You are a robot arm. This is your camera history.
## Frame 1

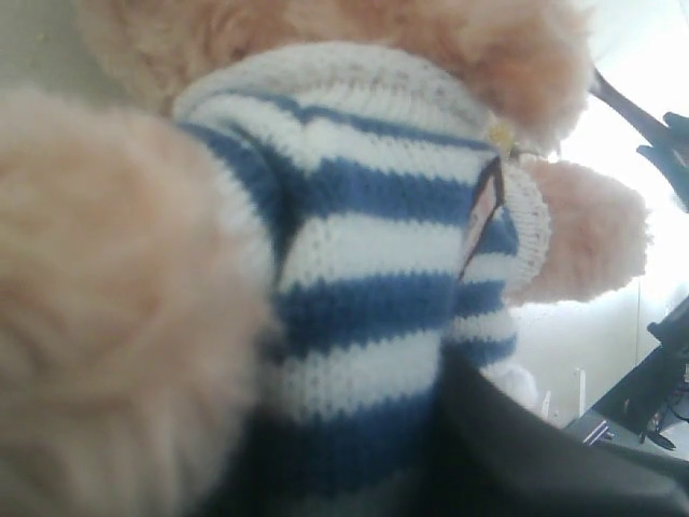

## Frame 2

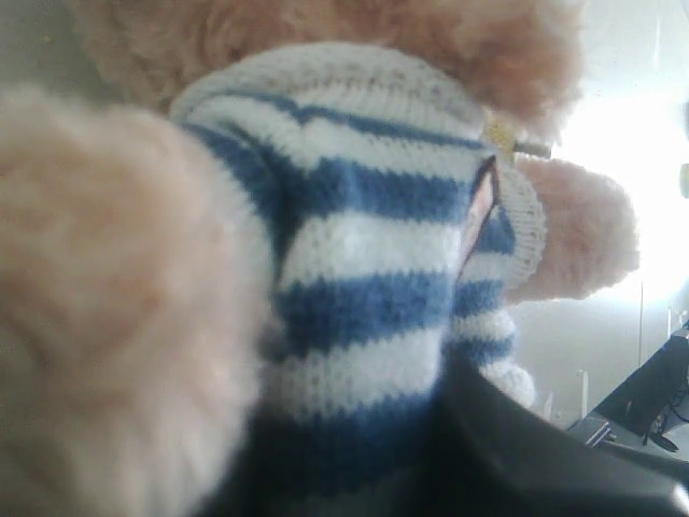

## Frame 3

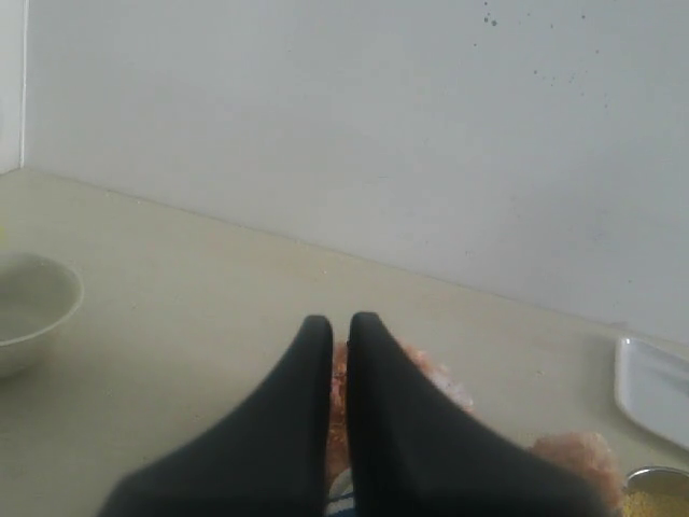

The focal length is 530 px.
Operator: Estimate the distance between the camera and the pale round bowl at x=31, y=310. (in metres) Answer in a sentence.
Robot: Seen from the camera, the pale round bowl at x=31, y=310 lies at a depth of 0.450 meters.
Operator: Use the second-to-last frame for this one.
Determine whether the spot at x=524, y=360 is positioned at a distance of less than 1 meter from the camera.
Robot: Yes.
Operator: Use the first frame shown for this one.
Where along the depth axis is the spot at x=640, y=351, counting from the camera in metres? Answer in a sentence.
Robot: The spot at x=640, y=351 sits 0.834 meters from the camera.
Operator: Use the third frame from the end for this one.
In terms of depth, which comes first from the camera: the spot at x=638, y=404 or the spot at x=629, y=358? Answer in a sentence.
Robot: Of the spot at x=638, y=404 and the spot at x=629, y=358, the shallower in depth is the spot at x=629, y=358.
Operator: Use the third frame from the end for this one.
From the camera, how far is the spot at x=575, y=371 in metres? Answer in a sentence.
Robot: The distance from the camera to the spot at x=575, y=371 is 0.585 meters.
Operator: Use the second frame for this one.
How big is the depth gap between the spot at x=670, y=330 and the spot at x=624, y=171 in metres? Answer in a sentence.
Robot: From the camera, the spot at x=670, y=330 is more distant than the spot at x=624, y=171 by 0.281 meters.
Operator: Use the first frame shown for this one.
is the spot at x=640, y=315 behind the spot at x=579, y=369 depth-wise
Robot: Yes.
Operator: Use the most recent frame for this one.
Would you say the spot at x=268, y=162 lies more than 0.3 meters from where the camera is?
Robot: Yes.
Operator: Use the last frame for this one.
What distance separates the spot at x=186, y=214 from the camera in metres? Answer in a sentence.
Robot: The camera depth at the spot at x=186, y=214 is 0.722 meters.
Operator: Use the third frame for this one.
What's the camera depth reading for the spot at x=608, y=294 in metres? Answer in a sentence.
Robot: The spot at x=608, y=294 sits 0.716 meters from the camera.
